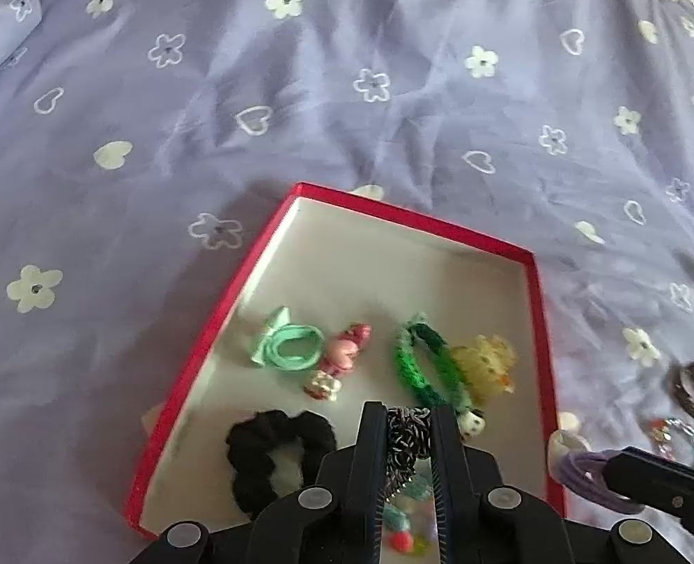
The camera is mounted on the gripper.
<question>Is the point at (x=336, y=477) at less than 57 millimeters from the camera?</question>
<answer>no</answer>
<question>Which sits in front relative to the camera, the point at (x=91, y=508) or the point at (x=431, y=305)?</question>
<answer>the point at (x=91, y=508)</answer>
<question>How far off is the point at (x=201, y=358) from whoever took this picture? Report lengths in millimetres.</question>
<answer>around 228 millimeters</answer>
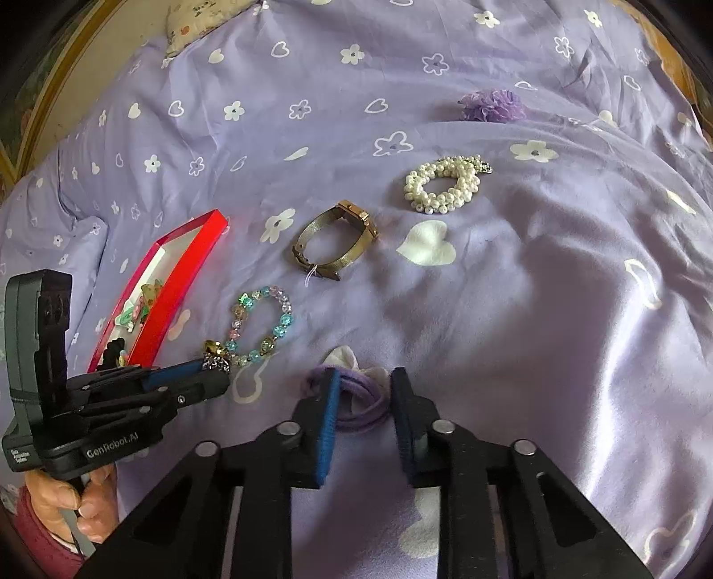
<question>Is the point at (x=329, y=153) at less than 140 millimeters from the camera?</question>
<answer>no</answer>
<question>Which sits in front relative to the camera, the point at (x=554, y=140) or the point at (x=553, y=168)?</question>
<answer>the point at (x=553, y=168)</answer>
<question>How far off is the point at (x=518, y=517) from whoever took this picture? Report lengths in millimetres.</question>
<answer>around 46 millimeters</answer>
